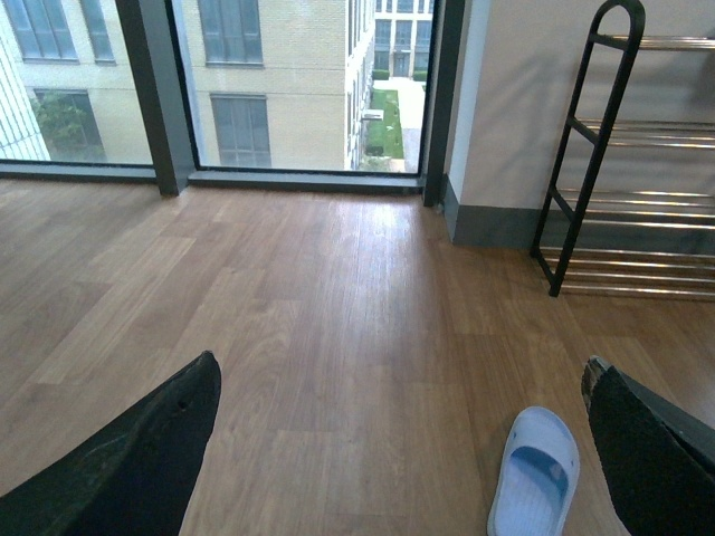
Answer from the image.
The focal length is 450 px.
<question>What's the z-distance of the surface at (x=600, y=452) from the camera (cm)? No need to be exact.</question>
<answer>roughly 9cm</answer>
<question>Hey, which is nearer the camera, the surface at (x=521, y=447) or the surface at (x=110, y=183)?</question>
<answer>the surface at (x=521, y=447)</answer>
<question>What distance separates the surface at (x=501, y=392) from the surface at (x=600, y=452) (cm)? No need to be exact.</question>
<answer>roughly 70cm</answer>
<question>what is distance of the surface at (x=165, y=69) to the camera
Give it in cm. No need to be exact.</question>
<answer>roughly 135cm</answer>
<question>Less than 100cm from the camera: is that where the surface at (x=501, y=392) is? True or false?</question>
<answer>true</answer>
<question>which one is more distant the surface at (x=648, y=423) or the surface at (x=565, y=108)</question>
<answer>the surface at (x=565, y=108)</answer>
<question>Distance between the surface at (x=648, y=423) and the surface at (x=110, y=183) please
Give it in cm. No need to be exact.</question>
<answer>roughly 175cm</answer>
